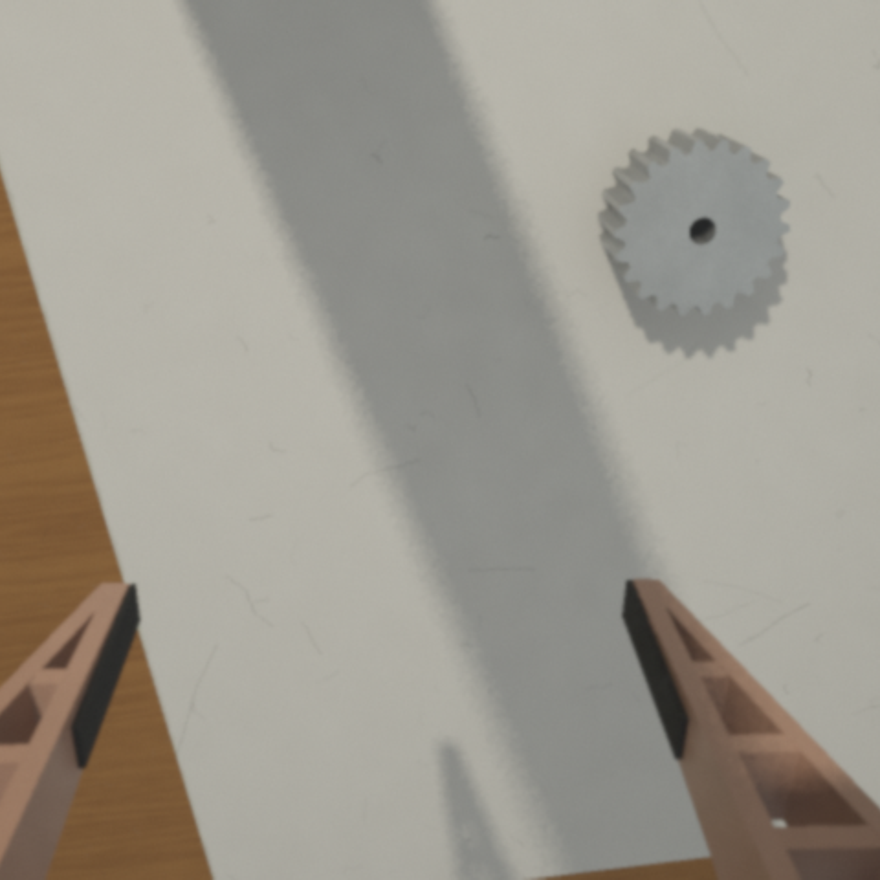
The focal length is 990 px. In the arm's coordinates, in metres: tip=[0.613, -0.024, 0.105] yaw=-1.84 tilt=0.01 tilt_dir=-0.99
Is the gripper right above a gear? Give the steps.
Gear: at (681, 197)
Going straight down, the gripper lands at: (379, 299)
Error right in the picture ≈ 0.084 m
Error up in the picture ≈ 0.038 m
Picture right, in the arm's axes = (cos(yaw), sin(yaw)) = (cos(-1.84), sin(-1.84)) = (-0.266, -0.964)
Picture up, in the arm's axes = (-sin(yaw), cos(yaw)) = (0.964, -0.266)
Move = error right × picture right + error up × picture up = 0.084 × (-0.266, -0.964) + 0.038 × (0.964, -0.266) = (0.014, -0.091) m
Goal = tip + move = (0.613, -0.024) + (0.014, -0.091) = (0.627, -0.115) m
Length of the move = √(0.014² + (-0.091)²) = 0.092 m
Lined up (within 0.02 m)? 0.092 ≥ 0.02, so no
